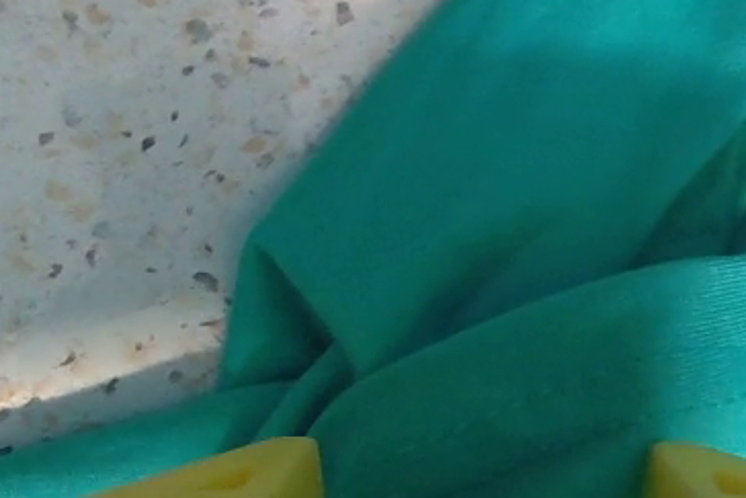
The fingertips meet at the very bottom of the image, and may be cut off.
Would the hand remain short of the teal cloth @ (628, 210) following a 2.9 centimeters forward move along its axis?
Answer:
Yep
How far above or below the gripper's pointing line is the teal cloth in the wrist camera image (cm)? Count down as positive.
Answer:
-1.3
